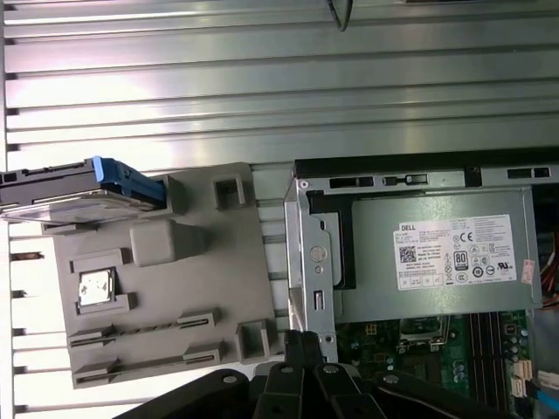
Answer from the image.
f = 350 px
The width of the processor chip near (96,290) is 3.4 cm.
